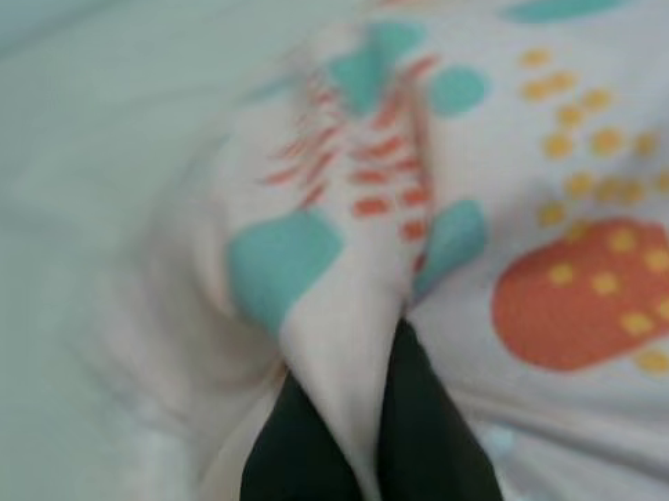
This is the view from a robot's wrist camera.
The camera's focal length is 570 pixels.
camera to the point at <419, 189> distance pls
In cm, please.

10.5 cm

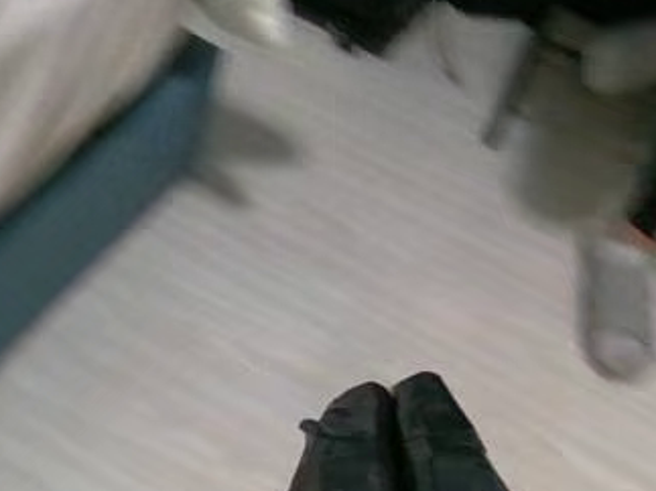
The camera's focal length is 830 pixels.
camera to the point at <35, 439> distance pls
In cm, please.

87.8 cm

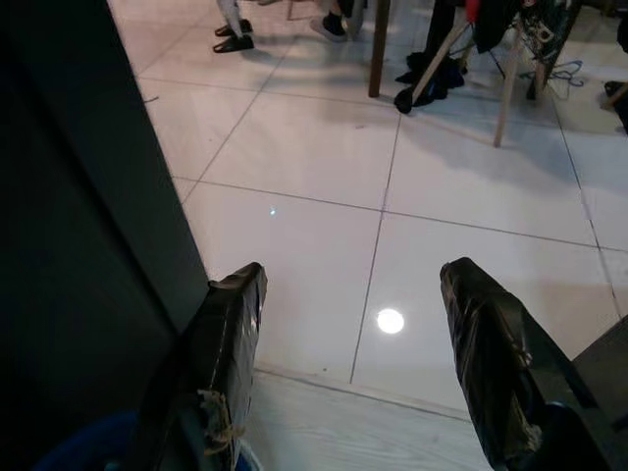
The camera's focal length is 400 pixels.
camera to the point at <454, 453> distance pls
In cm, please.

71.4 cm

